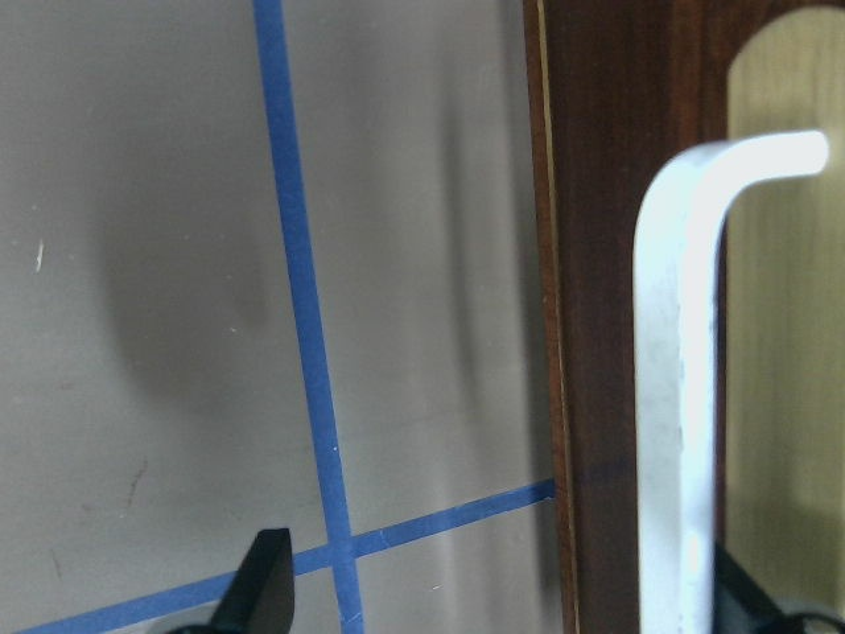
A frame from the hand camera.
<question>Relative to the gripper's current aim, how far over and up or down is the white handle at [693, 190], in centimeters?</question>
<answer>Right by 4.4 cm, up by 8.8 cm</answer>
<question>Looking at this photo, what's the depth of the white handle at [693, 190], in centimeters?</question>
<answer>13.0 cm</answer>
